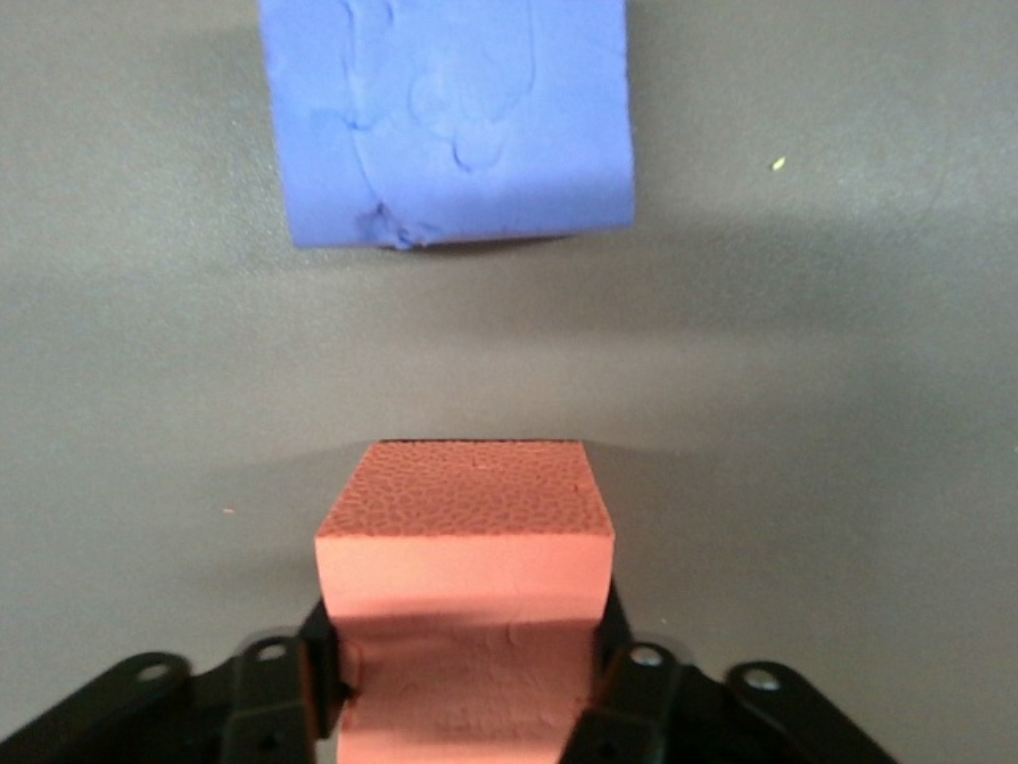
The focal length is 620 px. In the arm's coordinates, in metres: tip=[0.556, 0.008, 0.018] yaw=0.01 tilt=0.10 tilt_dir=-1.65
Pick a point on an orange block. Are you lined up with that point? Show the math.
Orange block: pixel (465, 599)
Going straight down, the gripper lands at: (475, 622)
Error right in the picture ≈ 0.001 m
Error up in the picture ≈ 0.029 m
Picture right, in the arm's axes = (cos(yaw), sin(yaw)) = (cos(0.01), sin(0.01)) = (1.000, 0.010)
Picture up, in the arm's axes = (-sin(yaw), cos(yaw)) = (-0.010, 1.000)
Move = error right · picture right + error up · picture up = 0.001 · (1.000, 0.010) + 0.029 · (-0.010, 1.000) = (0.001, 0.029) m
Target = tip + move = (0.556, 0.008) + (0.001, 0.029) = (0.557, 0.037) m
Distance to move = √(0.001² + 0.029²) = 0.029 m
Lined up (within 0.02 m)? 0.029 ≥ 0.02, so no
